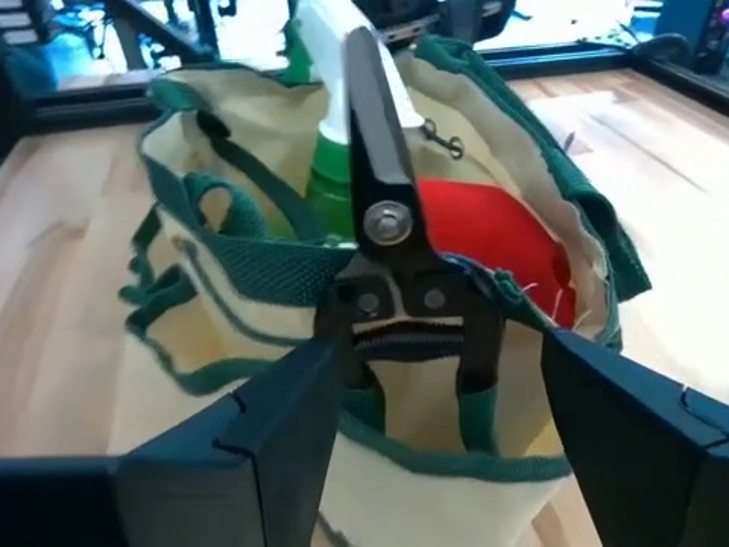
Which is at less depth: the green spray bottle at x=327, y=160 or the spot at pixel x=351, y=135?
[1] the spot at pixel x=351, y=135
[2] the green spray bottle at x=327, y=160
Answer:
[1]
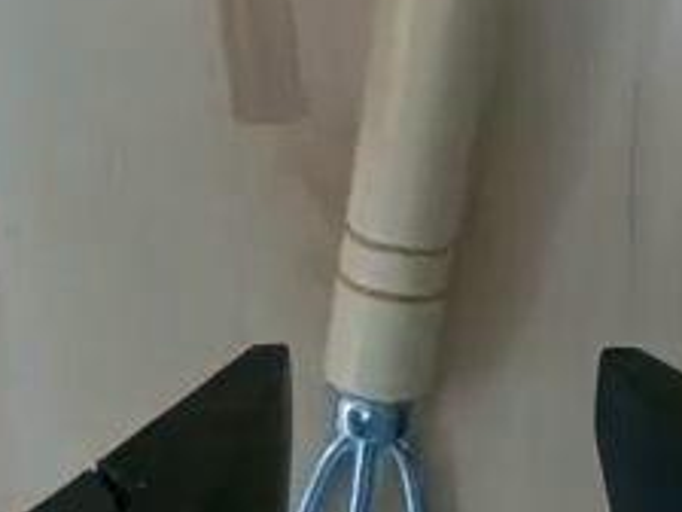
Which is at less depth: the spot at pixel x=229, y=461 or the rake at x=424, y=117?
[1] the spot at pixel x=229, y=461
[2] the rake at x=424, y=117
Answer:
[1]
